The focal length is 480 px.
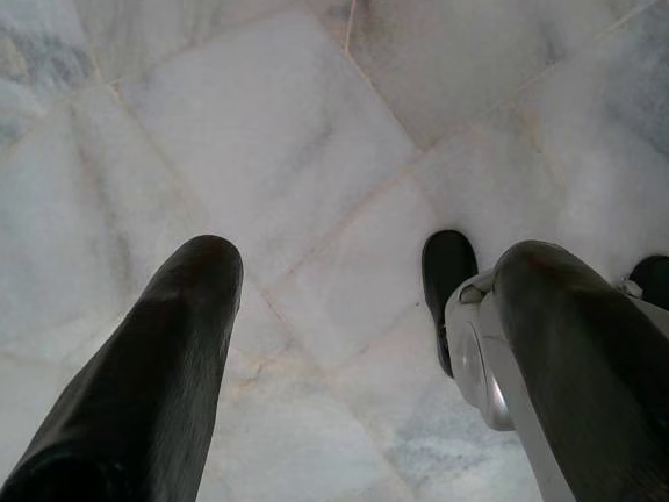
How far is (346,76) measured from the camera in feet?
2.039

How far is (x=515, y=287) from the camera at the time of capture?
0.307 ft

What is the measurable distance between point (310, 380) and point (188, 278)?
60.3 centimetres

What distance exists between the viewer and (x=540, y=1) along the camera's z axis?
58.6 cm

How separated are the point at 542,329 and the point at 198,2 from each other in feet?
2.285

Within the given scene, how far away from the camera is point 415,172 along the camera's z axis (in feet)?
2.033

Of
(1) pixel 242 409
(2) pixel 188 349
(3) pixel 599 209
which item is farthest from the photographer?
(1) pixel 242 409

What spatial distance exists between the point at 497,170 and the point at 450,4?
22.2 cm

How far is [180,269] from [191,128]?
617 millimetres

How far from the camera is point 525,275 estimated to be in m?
0.090

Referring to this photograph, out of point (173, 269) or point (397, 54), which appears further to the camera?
point (397, 54)

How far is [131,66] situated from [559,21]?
22.64 inches

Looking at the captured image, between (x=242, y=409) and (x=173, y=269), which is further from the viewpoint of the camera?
(x=242, y=409)

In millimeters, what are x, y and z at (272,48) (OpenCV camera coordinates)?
(-83, -274, 630)

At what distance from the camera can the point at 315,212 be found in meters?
0.640

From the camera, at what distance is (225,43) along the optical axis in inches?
25.12

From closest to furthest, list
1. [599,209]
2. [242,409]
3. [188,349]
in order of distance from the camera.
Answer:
1. [188,349]
2. [599,209]
3. [242,409]

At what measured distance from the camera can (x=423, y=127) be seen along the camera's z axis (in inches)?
24.18

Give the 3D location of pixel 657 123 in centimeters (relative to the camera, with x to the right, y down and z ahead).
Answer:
(40.5, -15.9, 58.0)

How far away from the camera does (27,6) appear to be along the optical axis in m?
0.680

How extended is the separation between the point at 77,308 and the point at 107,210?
0.155m

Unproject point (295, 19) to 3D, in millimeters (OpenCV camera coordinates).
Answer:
(-51, -310, 624)

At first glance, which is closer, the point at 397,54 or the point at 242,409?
the point at 397,54
